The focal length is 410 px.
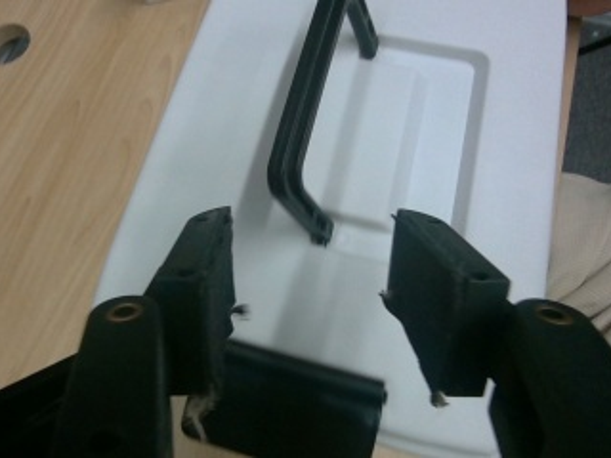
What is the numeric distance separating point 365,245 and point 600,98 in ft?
3.331

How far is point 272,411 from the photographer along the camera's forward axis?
144 millimetres

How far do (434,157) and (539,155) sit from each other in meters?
0.043

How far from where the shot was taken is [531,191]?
0.177 m

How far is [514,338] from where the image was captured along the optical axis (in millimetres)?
72

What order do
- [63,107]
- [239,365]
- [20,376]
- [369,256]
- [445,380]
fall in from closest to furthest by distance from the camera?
[445,380] → [239,365] → [369,256] → [20,376] → [63,107]

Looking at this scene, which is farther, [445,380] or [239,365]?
[239,365]

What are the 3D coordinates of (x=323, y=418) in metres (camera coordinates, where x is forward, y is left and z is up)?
(0.143, -0.006, -0.065)

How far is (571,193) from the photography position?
0.380 metres

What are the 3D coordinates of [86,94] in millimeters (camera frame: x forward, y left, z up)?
(360, 199, 123)

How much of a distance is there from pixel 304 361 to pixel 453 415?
0.175 ft

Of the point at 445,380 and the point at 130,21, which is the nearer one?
the point at 445,380

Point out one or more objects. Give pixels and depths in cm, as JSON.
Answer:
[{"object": "handle", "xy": [304, 144], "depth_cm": 14.1}, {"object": "lid", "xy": [445, 124], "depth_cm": 19.1}]

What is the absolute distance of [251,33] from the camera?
0.646 ft

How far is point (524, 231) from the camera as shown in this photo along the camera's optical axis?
0.566 feet

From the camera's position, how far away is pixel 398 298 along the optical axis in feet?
0.340

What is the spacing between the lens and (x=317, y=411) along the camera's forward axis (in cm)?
14.4

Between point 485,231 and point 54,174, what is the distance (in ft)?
1.089
